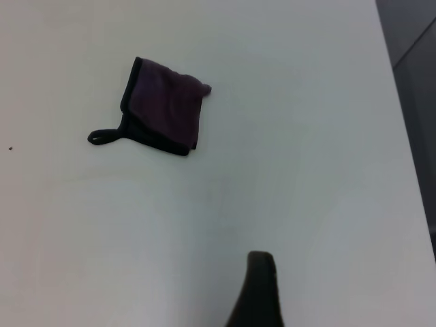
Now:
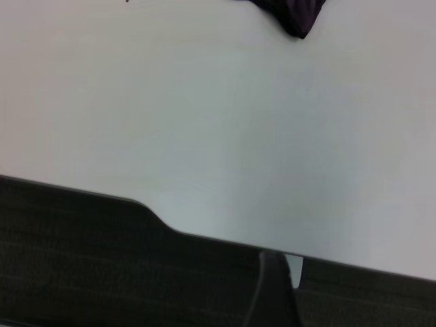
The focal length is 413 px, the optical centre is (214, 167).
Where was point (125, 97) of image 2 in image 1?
[22, 252]
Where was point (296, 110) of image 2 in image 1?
[199, 227]
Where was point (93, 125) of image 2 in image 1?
out of view
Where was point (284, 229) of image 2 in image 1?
out of view
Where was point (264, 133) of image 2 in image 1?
[172, 258]
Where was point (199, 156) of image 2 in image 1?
[110, 298]
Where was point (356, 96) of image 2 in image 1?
[252, 201]
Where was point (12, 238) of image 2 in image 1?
out of view
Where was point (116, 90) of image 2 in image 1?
[12, 246]
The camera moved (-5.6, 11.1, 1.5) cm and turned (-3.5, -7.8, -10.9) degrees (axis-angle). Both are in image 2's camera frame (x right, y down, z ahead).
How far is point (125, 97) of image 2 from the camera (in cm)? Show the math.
In image 1: (22, 252)
Lens distortion: small
Without the rotation = (22, 252) rotated by (3.5, 7.8, 10.9) degrees = (78, 192)
Disparity in y = 192 - 97 = 95 px
Pixels from centre = 192 - 167 = 25 px
Depth = (focal length * move down - pixels from centre * move ahead) / disparity = (413 * 11.1 - 25 * 1.5) / 95 = (4584.3 - 37.5) / 95 = 4546.8 / 95 = 47.9 cm
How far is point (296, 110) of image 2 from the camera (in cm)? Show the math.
In image 1: (199, 227)
Lens distortion: small
Without the rotation = (199, 227) rotated by (3.5, 7.8, 10.9) degrees = (246, 203)
Disparity in y = 203 - 110 = 93 px
Pixels from centre = 203 - 167 = 36 px
Depth = (focal length * move down - pixels from centre * move ahead) / disparity = (413 * 11.1 - 36 * 1.5) / 93 = (4584.3 - 54) / 93 = 4530.3 / 93 = 48.7 cm
